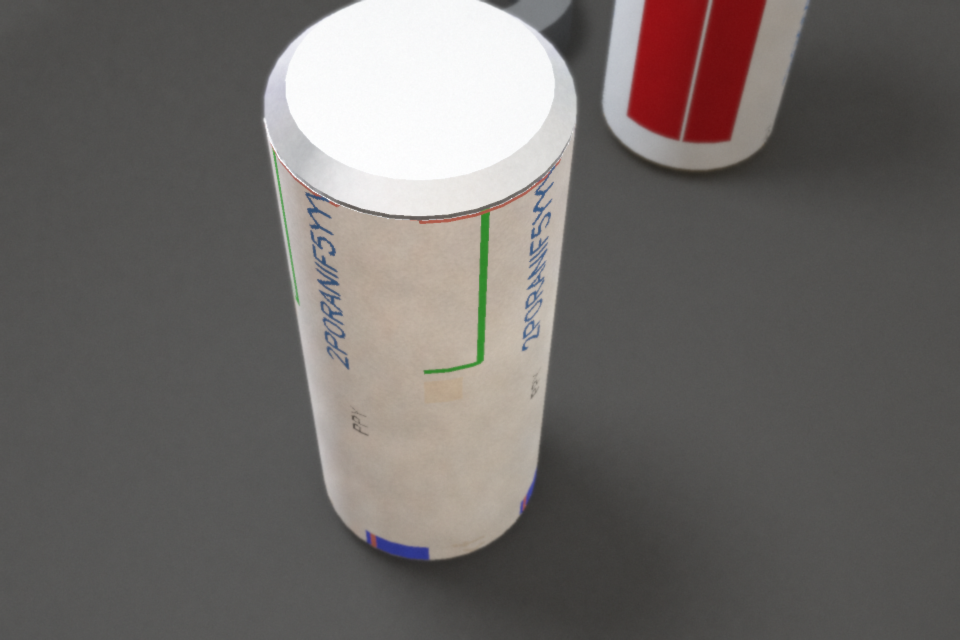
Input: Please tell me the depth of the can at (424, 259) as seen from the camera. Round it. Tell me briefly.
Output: It's roughly 8 inches from the lens.
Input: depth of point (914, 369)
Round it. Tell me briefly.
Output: Point (914, 369) sits about 13 inches away.
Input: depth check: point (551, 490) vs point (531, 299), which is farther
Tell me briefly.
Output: Point (551, 490) lies farther out.
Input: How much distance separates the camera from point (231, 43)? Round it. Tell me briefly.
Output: Point (231, 43) sits about 16 inches away.
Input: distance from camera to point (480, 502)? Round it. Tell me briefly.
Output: 11 inches, roughly.
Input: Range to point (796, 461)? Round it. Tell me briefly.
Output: Estimated at 13 inches.
